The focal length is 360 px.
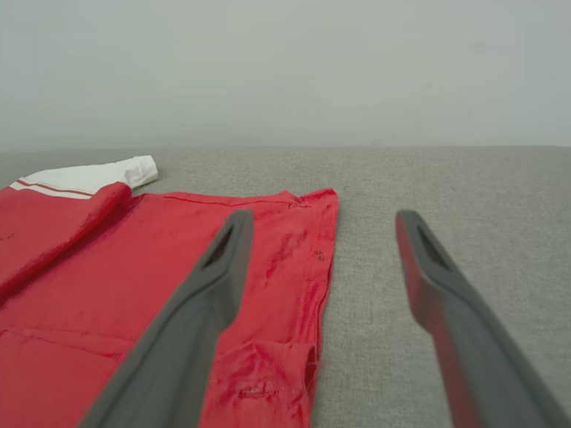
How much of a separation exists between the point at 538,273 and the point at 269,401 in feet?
0.68

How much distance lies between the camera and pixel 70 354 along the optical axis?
0.25 m

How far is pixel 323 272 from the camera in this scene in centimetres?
26.3

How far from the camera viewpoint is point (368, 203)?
0.33 metres

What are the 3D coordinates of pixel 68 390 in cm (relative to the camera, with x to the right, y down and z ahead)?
(-13.0, 10.6, 22.8)

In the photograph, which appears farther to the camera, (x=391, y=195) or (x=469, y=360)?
(x=391, y=195)

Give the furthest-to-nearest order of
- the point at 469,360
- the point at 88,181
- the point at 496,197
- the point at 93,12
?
the point at 93,12
the point at 88,181
the point at 496,197
the point at 469,360

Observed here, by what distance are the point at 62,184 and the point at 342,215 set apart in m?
0.30

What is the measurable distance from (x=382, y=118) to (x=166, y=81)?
35.9cm

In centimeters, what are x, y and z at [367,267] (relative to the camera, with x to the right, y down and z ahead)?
(6.2, 4.0, 26.8)

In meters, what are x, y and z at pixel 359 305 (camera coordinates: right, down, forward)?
(0.051, 0.062, 0.244)

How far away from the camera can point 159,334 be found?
71 mm

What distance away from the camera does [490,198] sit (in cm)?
31.3

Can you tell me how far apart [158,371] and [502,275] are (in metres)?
0.26

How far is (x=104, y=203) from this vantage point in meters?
0.33

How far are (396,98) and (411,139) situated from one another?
3.04 inches

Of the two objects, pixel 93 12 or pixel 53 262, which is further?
pixel 93 12

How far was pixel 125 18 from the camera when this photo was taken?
0.55m

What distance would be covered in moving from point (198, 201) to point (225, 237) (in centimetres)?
27.0

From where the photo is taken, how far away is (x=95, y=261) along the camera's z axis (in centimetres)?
31.2

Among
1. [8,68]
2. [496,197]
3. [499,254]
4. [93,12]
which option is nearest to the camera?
[499,254]

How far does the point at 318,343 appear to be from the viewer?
226 mm
